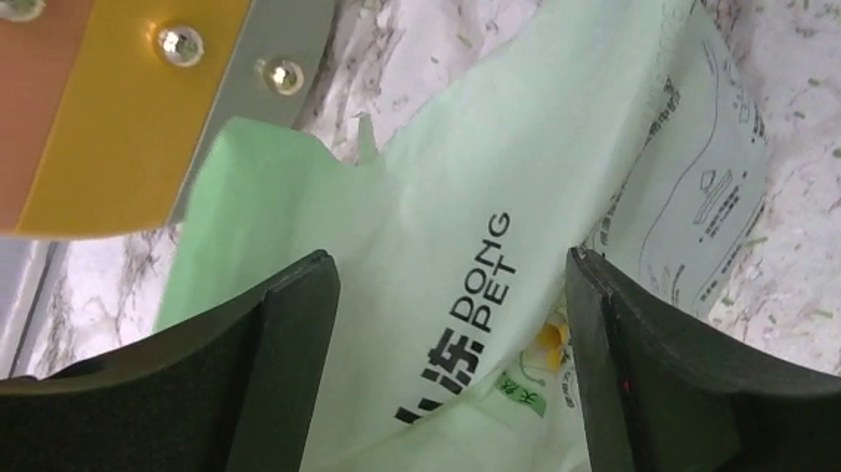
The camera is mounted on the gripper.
**Question:** Determine the left-right offset of the soft mint-green plastic bag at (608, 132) from the fingertips. Answer in inches. Use signs: + is right.
**Answer:** 1.8

**Question:** Would moving the gripper 3.5 inches in its pointing direction leave it still before the soft mint-green plastic bag? Write 1 for yes and 0 for no.
**Answer:** 0

